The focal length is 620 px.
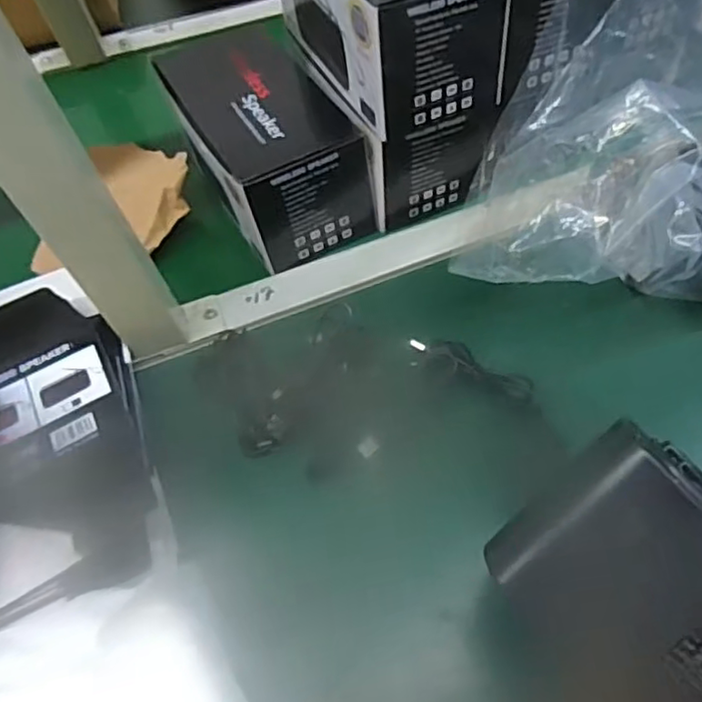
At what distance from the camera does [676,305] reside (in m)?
0.467

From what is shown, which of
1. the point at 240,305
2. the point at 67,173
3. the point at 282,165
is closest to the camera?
the point at 67,173

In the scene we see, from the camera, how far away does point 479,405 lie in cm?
42.7

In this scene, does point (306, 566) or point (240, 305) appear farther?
point (240, 305)

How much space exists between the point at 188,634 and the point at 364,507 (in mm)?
124

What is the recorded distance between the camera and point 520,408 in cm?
41.4

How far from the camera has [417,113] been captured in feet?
1.520

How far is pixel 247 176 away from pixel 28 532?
26.4 cm

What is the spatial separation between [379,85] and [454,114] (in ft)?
0.256

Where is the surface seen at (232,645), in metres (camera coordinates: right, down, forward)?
(-0.066, 0.170, 0.376)

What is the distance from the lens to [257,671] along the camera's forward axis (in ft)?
1.221

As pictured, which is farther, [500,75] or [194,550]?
[500,75]

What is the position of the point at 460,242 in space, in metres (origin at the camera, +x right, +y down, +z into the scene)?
(0.090, -0.088, 0.490)

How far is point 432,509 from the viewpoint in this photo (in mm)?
405

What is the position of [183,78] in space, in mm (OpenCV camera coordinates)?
(-135, -226, 534)

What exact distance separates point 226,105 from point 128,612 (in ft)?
1.215

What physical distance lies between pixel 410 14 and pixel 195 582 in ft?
1.248

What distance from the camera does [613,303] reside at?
48.8 centimetres

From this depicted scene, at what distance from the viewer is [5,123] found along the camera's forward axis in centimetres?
33.5

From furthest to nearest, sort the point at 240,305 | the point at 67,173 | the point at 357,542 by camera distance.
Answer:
1. the point at 240,305
2. the point at 357,542
3. the point at 67,173

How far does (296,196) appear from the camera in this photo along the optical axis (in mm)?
486

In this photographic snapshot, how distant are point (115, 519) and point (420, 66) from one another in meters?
0.357

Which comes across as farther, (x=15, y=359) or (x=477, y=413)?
(x=15, y=359)
